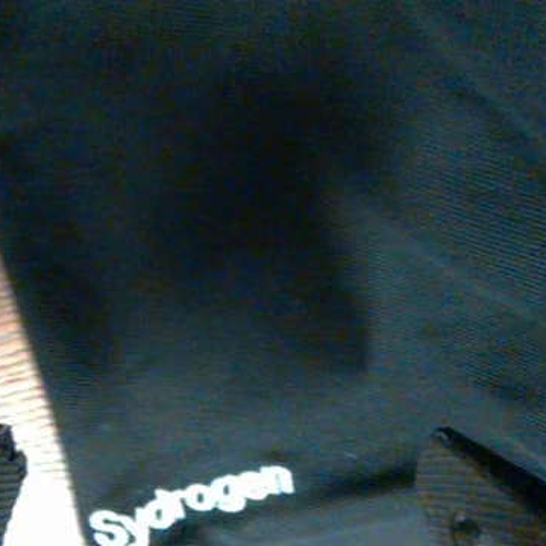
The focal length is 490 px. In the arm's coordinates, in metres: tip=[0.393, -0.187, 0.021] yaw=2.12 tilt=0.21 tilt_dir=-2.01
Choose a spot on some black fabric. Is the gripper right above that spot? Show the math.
Black fabric: at (346, 205)
Where the gripper would land: (232, 383)
Error right in the image ≈ 0.024 m
Error up in the image ≈ 0.045 m
Image right, in the arm's axes = (cos(yaw), sin(yaw)) = (cos(2.12), sin(2.12)) = (-0.522, 0.853)
Image up, in the arm's axes = (-sin(yaw), cos(yaw)) = (-0.853, -0.522)
Move = error right · image right + error up · image up = 0.024 · (-0.522, 0.853) + 0.045 · (-0.853, -0.522) = (-0.051, -0.003) m
Goal = tip + move = (0.393, -0.187) + (-0.051, -0.003) = (0.342, -0.190) m
Length of the move = √((-0.051)² + (-0.003)²) = 0.051 m
Lined up (within 0.02 m)? 0.051 ≥ 0.02, so no
